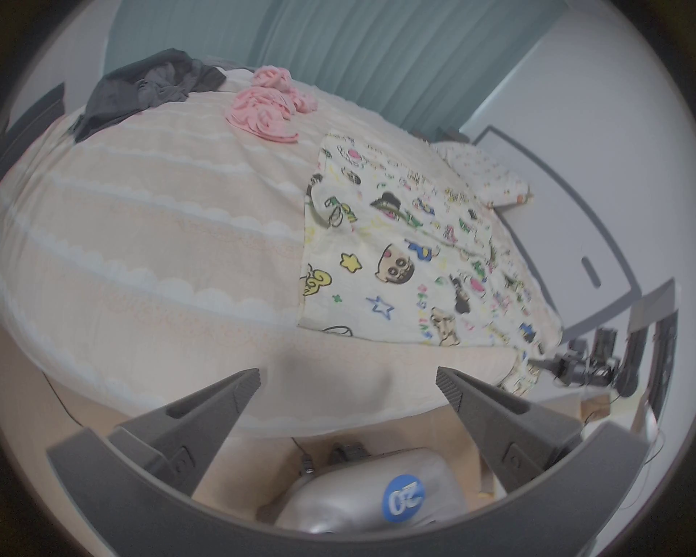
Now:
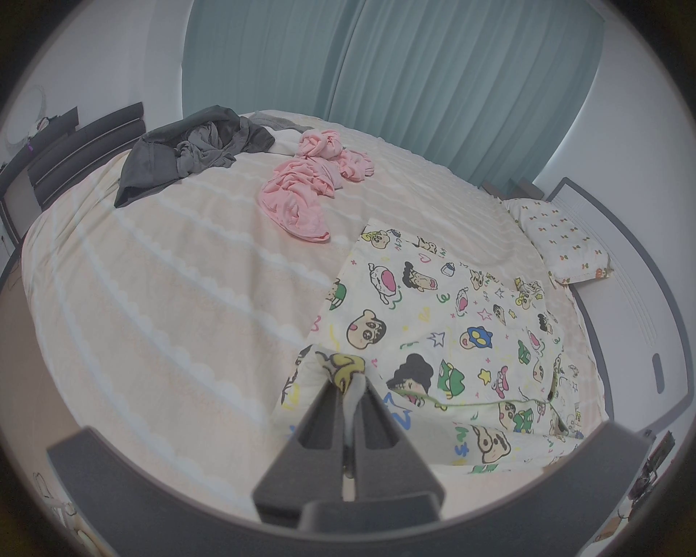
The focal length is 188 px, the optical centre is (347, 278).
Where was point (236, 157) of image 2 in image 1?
[189, 94]
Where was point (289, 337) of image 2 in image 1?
[289, 189]
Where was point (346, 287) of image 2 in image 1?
[323, 164]
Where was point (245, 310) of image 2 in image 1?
[246, 173]
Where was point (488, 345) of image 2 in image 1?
[432, 213]
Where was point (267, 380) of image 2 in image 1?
[280, 212]
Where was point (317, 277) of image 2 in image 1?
[297, 159]
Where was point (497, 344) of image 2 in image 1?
[440, 214]
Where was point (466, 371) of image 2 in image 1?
[422, 223]
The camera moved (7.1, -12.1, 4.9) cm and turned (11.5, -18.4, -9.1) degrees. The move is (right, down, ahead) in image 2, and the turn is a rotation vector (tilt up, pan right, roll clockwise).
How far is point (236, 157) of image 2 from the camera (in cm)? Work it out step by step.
Same point in image 1: (189, 94)
Lens distortion: too large to triangulate
Depth by eye ≈ 38.8 cm
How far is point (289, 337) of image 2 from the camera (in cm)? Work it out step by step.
Same point in image 1: (289, 189)
Lens distortion: too large to triangulate
Depth by eye ≈ 17.5 cm
